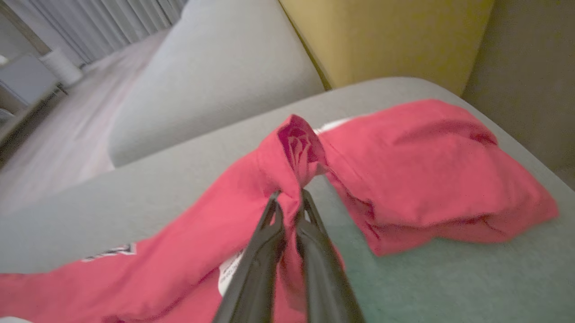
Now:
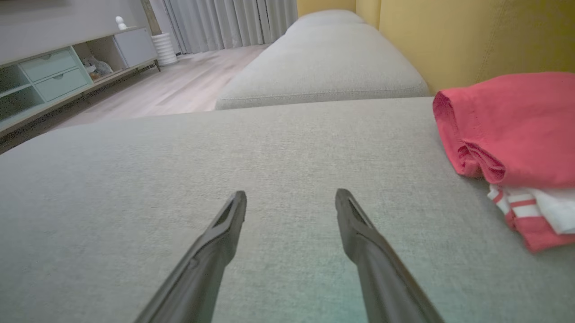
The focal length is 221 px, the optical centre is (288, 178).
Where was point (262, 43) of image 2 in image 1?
[169, 25]
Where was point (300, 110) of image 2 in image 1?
[166, 169]
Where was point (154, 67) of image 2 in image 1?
[59, 92]
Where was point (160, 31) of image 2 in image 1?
[48, 49]
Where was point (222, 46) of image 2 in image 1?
[127, 42]
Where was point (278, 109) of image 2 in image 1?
[146, 172]
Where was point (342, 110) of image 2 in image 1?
[203, 160]
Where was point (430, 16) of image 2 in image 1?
out of view
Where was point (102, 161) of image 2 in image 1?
out of view
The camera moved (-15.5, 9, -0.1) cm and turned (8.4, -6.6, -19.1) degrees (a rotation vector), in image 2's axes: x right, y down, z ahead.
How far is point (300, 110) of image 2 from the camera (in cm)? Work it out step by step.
In image 1: (166, 169)
Lens distortion: small
With the camera's turn undone = (166, 169) rotated by (-8.4, 6.6, 19.1) degrees = (201, 167)
Parallax in x = 201 - 300 = -99 px
Pixels from centre = 201 - 288 = -87 px
Depth = (focal length * move right - pixels from centre * move ahead) / parallax = (221 * (-15.5) - (-87) * (-0.1)) / (-99) = (-3425.5 - 8.7) / (-99) = -3434.2 / (-99) = 34.7 cm
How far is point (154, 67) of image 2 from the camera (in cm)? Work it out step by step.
In image 1: (59, 92)
Lens distortion: too large to triangulate
Depth by eye ≈ 283.4 cm
